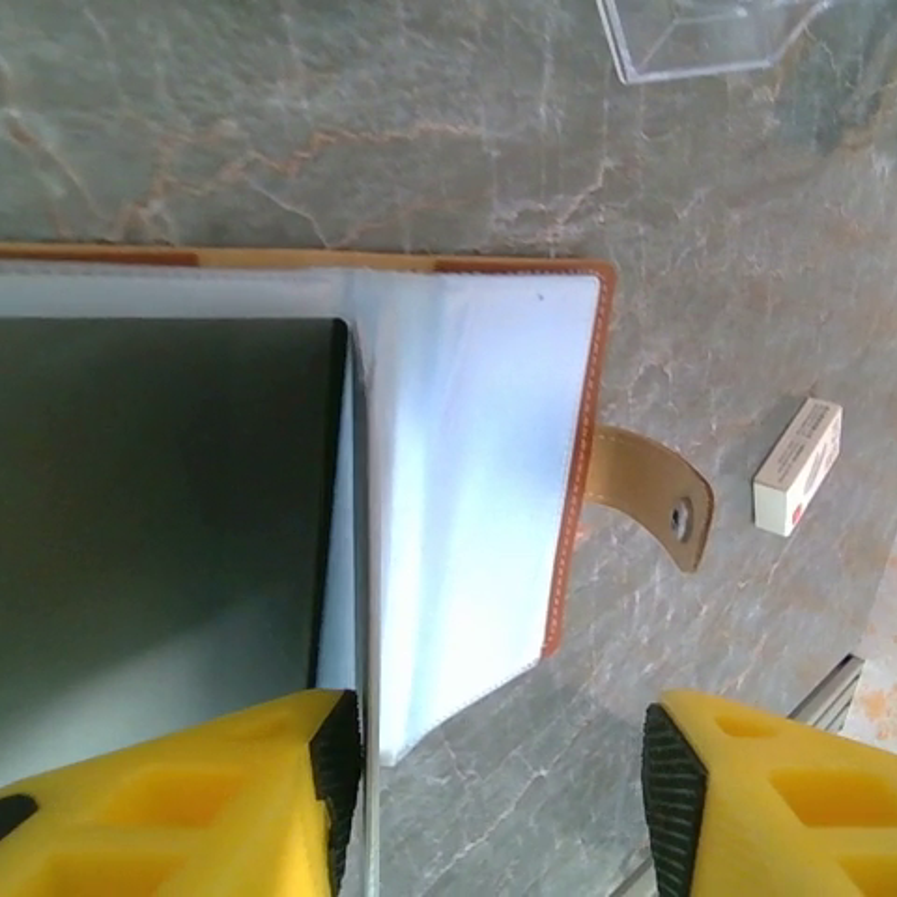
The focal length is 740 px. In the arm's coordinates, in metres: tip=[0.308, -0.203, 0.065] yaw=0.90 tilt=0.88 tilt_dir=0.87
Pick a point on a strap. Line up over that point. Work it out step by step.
Strap: at (640, 477)
Spot straight below the gripper: (261, 568)
Offset right in the picture ~ 0.090 m
Offset up in the picture ~ -0.014 m (as if seen from straight overhead; perspective puts the point's pixel above the landing spot)
Picture right, in the arm's axes = (cos(yaw), sin(yaw)) = (cos(0.90), sin(0.90)) = (0.622, 0.783)
Picture up, in the arm's axes = (-sin(yaw), cos(yaw)) = (-0.783, 0.622)
Move = offset right * picture right + offset up * picture up = 0.090 * (0.622, 0.783) + (-0.014) * (-0.783, 0.622) = (0.067, 0.062) m
Goal = tip + move = (0.308, -0.203) + (0.067, 0.062) = (0.375, -0.141) m
Distance to move = sqrt(0.067**2 + 0.062**2) = 0.091 m
Lined up before moving (within 0.02 m)? 0.091 >= 0.02, so no
